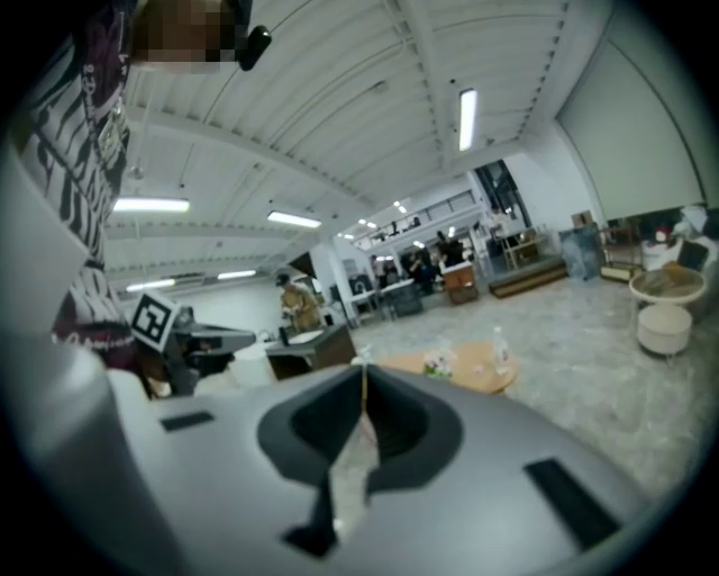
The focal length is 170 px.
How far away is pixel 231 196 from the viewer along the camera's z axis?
76.31 inches

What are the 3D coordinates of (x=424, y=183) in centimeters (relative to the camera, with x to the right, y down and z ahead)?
(132.4, -221.7, 332.1)

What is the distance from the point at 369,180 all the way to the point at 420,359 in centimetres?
315.3

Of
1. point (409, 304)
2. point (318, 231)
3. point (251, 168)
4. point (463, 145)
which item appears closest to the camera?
point (251, 168)

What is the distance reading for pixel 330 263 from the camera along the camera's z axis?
4.667 metres

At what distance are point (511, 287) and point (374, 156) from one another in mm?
3290

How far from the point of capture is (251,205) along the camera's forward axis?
2350mm

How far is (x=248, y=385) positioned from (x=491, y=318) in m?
4.010

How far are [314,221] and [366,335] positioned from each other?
2606mm

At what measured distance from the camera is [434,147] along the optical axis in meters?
2.365

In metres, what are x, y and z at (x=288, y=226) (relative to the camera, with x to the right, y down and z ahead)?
(-1.799, -1.341, 3.662)

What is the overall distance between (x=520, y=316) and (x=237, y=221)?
4.706 m

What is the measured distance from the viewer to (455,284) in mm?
3118

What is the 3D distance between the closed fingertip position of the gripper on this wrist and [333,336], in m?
1.340

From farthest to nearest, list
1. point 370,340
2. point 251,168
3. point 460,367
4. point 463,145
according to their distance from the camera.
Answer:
point 370,340 > point 463,145 > point 251,168 > point 460,367

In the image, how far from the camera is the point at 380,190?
11.349 feet

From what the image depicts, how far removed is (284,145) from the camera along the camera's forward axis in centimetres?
154.8

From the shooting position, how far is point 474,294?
10.301ft

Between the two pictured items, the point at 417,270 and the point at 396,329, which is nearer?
the point at 396,329

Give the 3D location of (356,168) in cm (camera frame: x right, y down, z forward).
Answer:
(-13.0, -190.6, 246.7)

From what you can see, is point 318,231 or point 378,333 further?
point 318,231

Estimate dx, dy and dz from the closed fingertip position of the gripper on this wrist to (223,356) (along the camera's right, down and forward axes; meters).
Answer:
(-0.225, 0.066, 0.109)

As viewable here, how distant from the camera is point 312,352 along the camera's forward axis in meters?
1.182

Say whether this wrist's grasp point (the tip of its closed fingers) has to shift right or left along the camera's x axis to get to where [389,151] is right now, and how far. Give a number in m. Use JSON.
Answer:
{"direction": "right", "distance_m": 0.396}

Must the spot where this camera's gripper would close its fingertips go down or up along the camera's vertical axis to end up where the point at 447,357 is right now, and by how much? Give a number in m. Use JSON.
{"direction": "down", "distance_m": 0.280}

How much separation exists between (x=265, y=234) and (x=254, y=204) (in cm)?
111.8

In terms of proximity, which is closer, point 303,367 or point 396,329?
point 303,367
